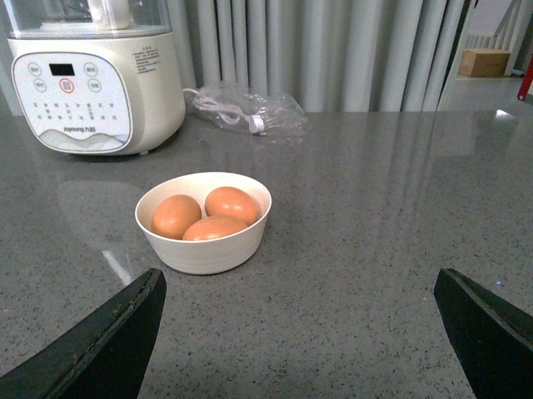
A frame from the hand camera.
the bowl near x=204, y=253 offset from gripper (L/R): Left by 56 millimetres.
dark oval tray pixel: Not found.
